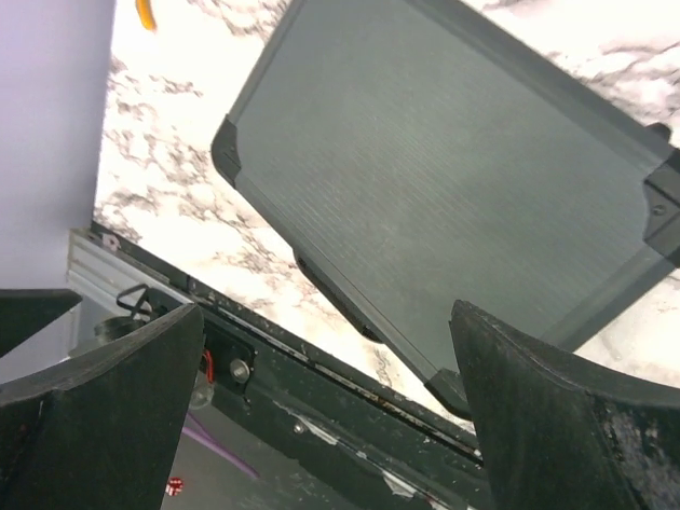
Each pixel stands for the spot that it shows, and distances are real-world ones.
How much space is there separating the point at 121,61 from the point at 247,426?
20.14 inches

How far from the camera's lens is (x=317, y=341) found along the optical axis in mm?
471

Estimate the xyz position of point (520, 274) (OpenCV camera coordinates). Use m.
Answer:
(0.113, 0.012, 0.263)

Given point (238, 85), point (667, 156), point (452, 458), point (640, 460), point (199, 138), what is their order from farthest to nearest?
point (199, 138) > point (238, 85) > point (452, 458) > point (667, 156) > point (640, 460)

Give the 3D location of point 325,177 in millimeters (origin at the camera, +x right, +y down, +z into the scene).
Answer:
(-11, -59, 321)

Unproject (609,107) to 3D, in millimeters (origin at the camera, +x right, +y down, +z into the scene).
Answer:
(153, -84, 236)

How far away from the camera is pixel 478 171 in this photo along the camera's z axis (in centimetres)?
26.8

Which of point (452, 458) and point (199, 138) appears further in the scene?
point (199, 138)

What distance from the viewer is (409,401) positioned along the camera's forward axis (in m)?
0.437

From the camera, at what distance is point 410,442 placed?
17.07 inches

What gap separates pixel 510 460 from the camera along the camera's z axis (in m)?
0.097

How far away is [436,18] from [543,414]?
0.263m

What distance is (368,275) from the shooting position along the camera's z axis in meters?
0.314

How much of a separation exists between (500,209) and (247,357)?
365 millimetres

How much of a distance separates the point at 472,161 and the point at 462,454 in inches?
11.61

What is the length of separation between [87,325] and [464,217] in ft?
2.152

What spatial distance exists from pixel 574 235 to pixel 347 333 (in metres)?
0.261

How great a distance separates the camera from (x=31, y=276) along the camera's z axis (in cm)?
64.3

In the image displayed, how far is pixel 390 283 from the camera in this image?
1.005 feet

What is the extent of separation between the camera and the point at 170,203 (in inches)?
21.90

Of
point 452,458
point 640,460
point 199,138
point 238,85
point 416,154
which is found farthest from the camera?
point 199,138

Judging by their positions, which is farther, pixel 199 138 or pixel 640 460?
pixel 199 138

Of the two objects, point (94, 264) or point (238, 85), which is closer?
point (238, 85)
